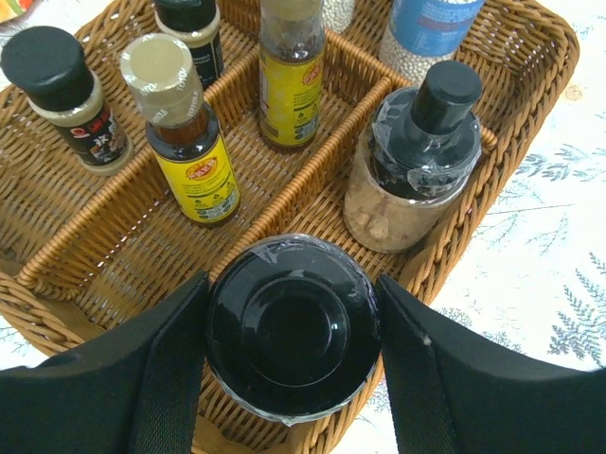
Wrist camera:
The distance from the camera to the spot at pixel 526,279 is 305 millimetres.
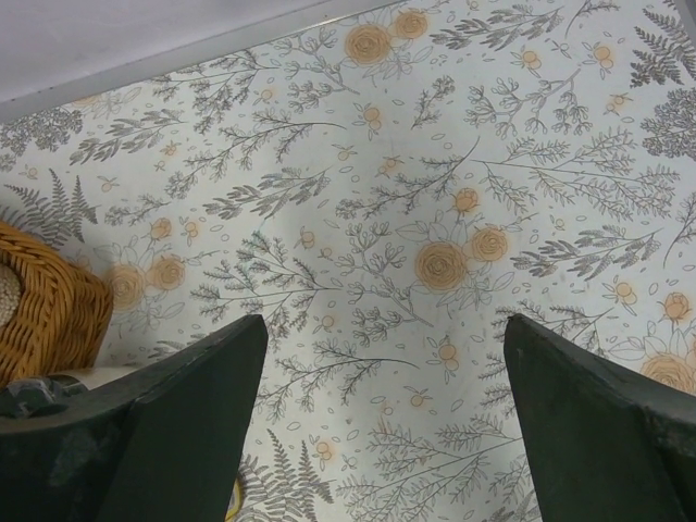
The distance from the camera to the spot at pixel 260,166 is 401 millimetres.
